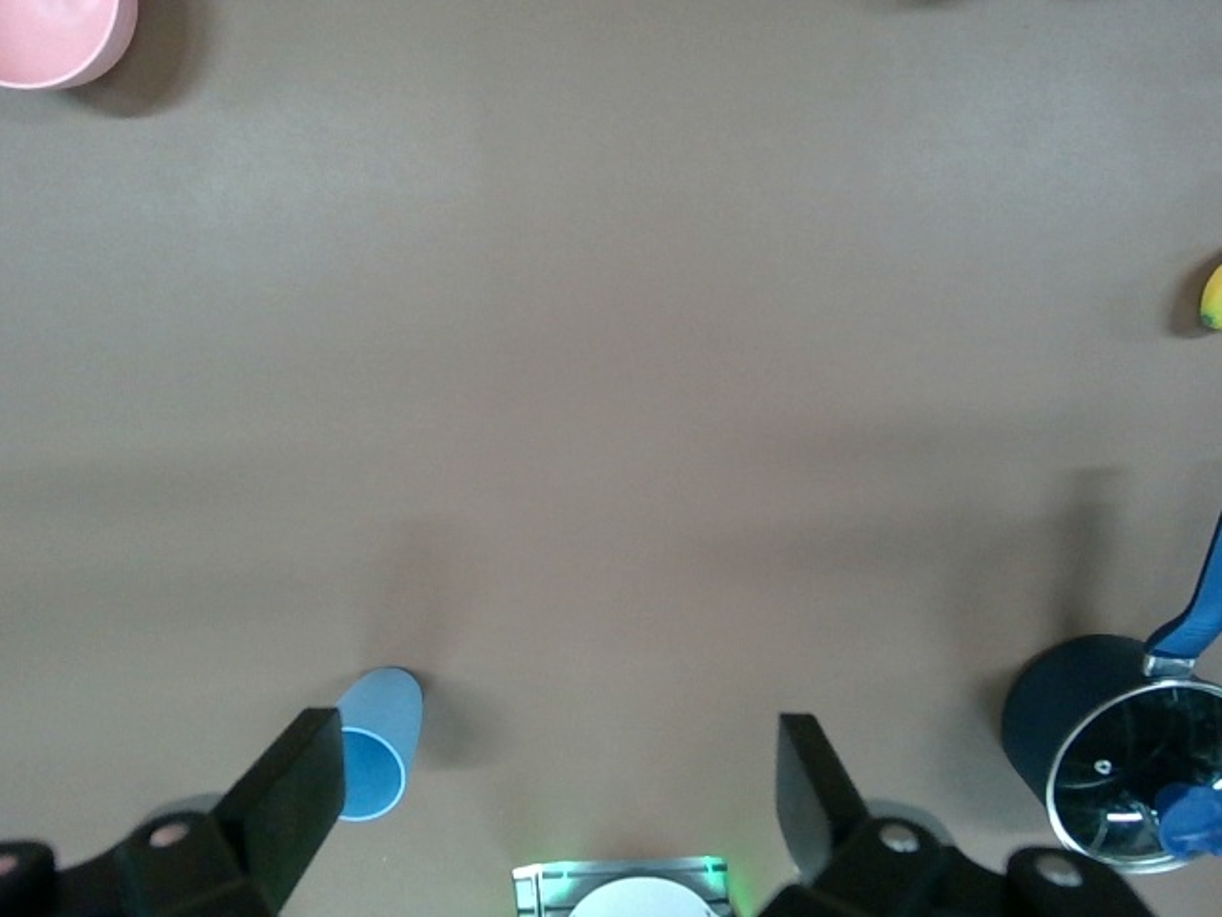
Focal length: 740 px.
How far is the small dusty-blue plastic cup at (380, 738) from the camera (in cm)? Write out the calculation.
Actual span ≈ 11.7 cm
Edges: (378, 669), (383, 814)
Span in the image = √((383 - 378)² + (814 - 669)²) = 145 px
Distance from the camera = focal length × actual span / span in the image = 740 × 11.7 / 145 = 59.7 cm
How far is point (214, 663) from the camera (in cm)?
61.7
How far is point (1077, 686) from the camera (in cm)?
57.7
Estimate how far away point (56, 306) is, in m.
0.541
